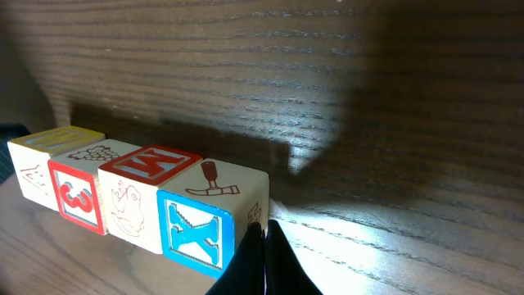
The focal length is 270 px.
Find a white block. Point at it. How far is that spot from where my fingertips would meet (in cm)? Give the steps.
Where the fingertips would meet: at (258, 243), depth ≈ 9.5 cm
White block: at (33, 147), depth ≈ 11.7 cm
Forward = object depth - fingertip depth = 11.7 - 9.5 = 2.2 cm
Right of the fingertips ≈ -10.0 cm
Down from the fingertips ≈ -3.4 cm
Total distance = √(forward² + right² + down²) = √(2.2² + (-10.0)² + (-3.4)²) = 10.8 cm
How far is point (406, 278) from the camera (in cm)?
9.5
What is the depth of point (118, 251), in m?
0.17
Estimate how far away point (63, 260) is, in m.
0.20
